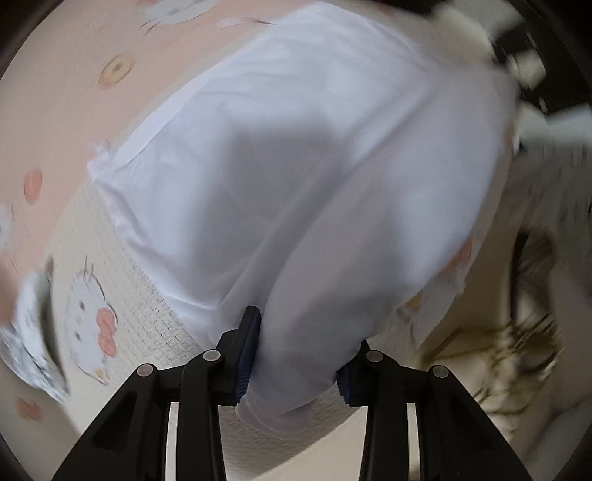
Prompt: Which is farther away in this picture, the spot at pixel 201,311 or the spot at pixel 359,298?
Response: the spot at pixel 201,311

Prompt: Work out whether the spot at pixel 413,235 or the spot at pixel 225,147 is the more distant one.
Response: the spot at pixel 225,147

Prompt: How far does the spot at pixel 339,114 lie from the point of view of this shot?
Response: 0.138 m

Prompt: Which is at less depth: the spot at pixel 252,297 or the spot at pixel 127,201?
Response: the spot at pixel 252,297

